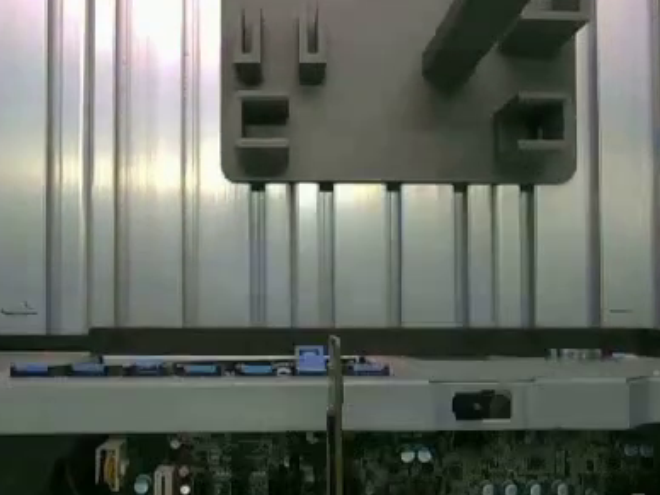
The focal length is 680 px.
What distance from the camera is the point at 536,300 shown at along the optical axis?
402 millimetres

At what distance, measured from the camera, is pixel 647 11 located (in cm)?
42.6

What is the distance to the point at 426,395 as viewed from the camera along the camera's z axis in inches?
8.76

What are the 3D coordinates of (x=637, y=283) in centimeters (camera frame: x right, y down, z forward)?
(18.2, 2.2, 40.7)

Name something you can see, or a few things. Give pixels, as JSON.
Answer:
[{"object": "ram", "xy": [334, 448]}]

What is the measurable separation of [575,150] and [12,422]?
338 millimetres

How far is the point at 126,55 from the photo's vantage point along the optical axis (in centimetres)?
40.1

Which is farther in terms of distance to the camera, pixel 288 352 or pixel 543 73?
pixel 543 73

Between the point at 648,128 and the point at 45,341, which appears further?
the point at 648,128

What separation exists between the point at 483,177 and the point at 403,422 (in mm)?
216

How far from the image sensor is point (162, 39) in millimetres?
403

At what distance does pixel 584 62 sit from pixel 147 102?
26.2 centimetres

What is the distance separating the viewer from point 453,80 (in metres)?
0.41

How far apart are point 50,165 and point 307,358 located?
0.741 feet

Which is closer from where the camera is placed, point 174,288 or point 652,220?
point 174,288

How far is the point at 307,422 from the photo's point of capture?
0.717ft

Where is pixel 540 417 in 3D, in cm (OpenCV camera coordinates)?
(7.0, 5.7, 22.4)

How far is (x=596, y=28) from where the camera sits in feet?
1.39
